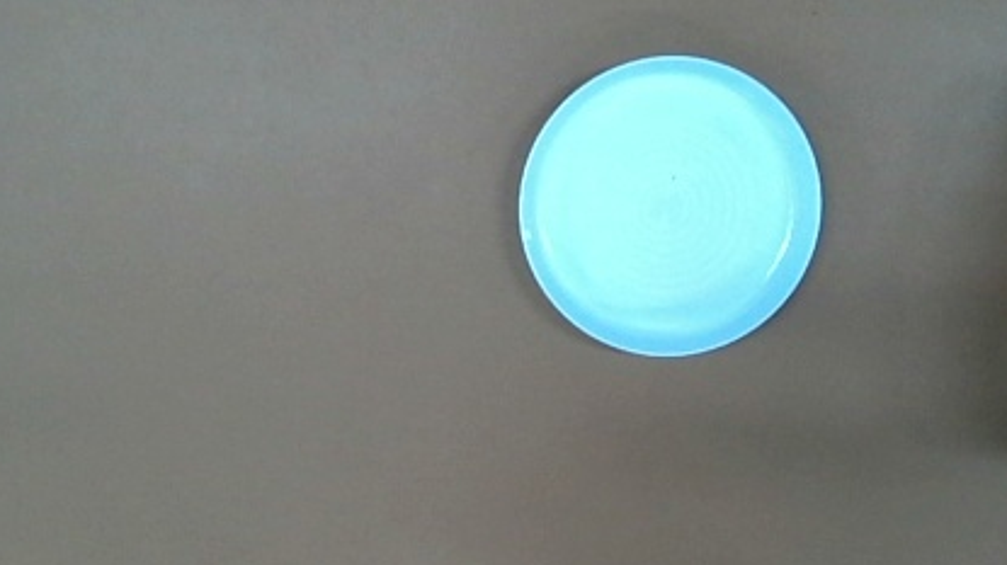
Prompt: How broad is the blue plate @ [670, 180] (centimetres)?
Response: 18.6 cm

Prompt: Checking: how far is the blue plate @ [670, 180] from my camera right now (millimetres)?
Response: 594 mm

